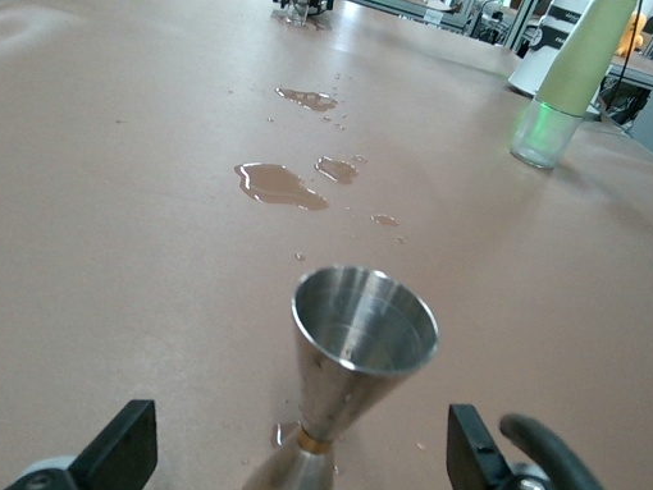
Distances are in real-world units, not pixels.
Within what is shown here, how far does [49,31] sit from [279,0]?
65.2 cm

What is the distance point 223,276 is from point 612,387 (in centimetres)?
28.6

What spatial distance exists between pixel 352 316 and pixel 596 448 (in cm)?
22.1

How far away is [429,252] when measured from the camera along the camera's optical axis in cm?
43.7

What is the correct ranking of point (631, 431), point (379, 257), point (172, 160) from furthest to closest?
1. point (172, 160)
2. point (379, 257)
3. point (631, 431)

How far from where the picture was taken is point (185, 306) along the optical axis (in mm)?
305

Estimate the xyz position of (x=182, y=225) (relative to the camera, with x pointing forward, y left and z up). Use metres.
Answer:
(0.372, 0.108, 0.014)

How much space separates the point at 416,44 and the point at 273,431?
1.247 m

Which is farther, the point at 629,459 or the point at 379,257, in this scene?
the point at 379,257

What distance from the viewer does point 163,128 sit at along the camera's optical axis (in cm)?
49.5

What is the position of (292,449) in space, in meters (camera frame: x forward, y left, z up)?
(0.209, 0.014, -0.086)

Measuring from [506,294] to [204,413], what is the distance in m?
0.272

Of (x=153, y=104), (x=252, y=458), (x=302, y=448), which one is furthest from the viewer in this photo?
(x=153, y=104)

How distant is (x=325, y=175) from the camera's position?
0.507 m

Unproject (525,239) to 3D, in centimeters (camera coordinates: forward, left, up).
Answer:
(50.8, -20.5, 0.5)

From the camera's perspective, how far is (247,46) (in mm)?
829

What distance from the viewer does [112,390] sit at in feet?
0.803

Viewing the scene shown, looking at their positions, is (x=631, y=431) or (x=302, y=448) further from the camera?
(x=631, y=431)

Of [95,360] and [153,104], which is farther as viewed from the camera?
[153,104]

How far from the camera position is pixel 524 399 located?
1.040 feet

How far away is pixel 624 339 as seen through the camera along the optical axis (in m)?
0.404

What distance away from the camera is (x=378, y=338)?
6.86 inches

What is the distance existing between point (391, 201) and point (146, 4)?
67.6cm
